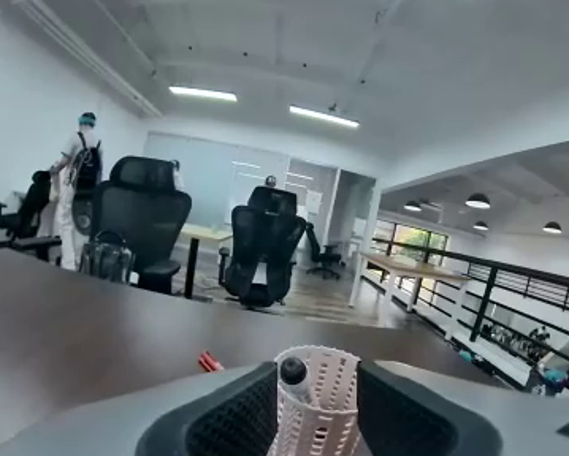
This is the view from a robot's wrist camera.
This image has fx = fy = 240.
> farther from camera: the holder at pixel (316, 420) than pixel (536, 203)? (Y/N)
N.
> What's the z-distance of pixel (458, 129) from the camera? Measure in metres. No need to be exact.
2.86 metres.
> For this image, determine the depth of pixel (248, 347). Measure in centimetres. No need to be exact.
36 centimetres.
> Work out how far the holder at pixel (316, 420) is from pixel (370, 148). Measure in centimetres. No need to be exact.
574 centimetres.
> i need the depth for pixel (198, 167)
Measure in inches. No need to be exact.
198 inches.
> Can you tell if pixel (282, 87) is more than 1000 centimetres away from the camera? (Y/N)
N.
